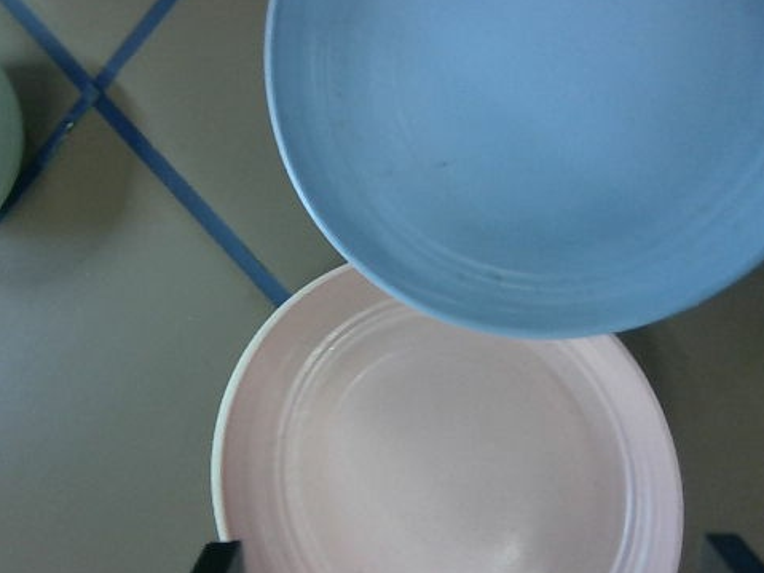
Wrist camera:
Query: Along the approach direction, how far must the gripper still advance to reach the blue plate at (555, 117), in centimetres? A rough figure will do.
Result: 10 centimetres
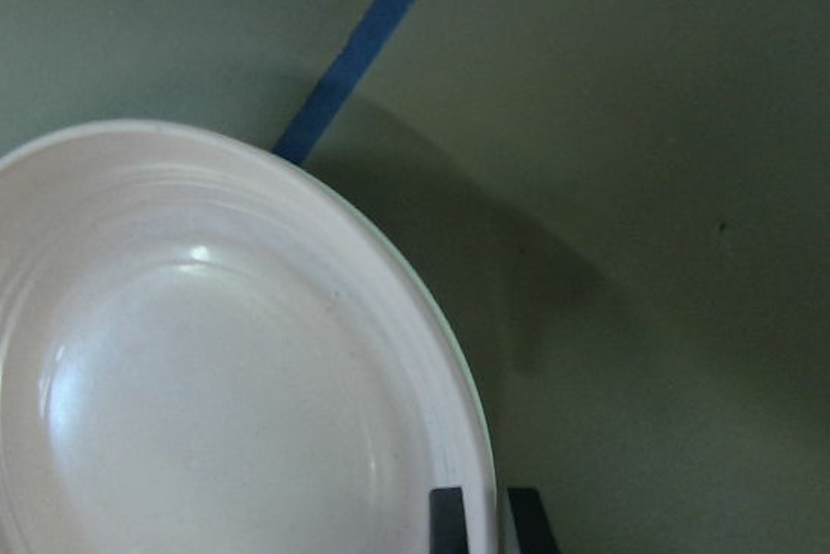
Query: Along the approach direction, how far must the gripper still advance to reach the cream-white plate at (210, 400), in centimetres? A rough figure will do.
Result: 5 centimetres
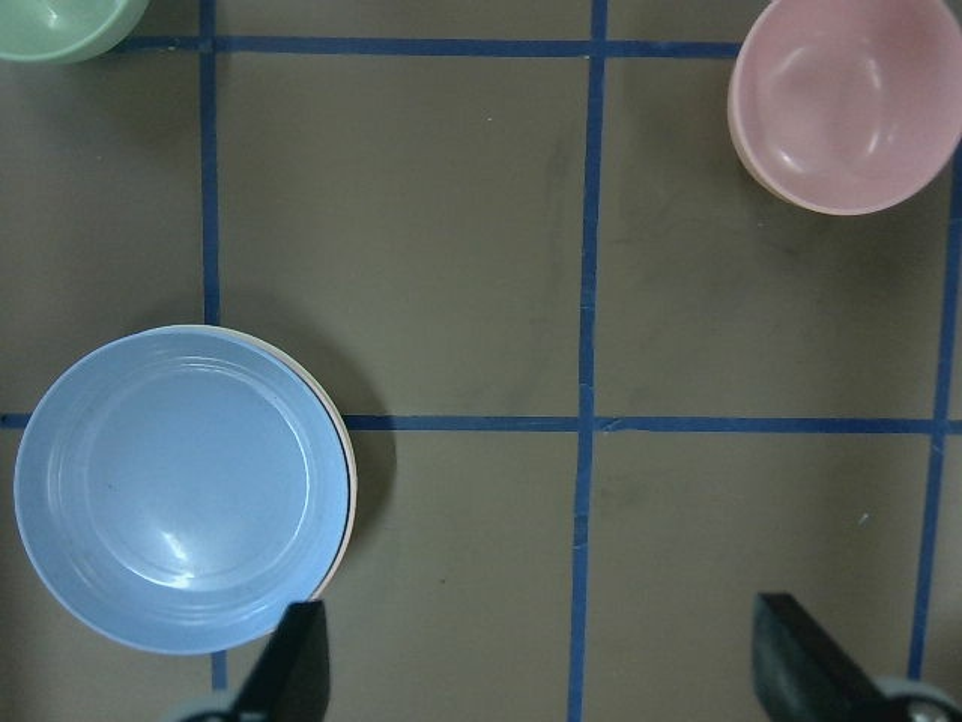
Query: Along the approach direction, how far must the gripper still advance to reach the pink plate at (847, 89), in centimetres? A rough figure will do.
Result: 30 centimetres
